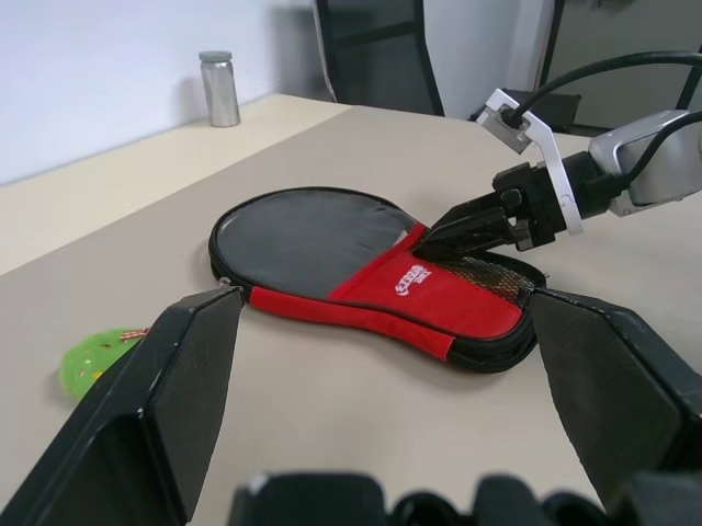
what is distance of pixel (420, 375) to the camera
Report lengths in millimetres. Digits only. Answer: 264
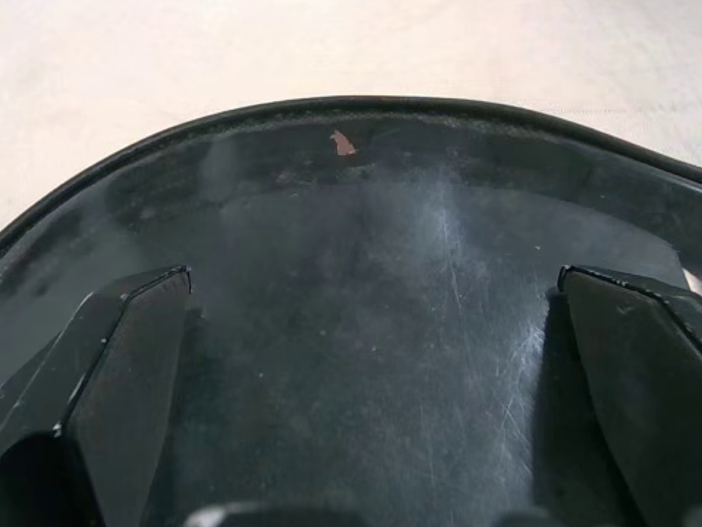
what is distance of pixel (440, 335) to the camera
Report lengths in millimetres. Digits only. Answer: 103
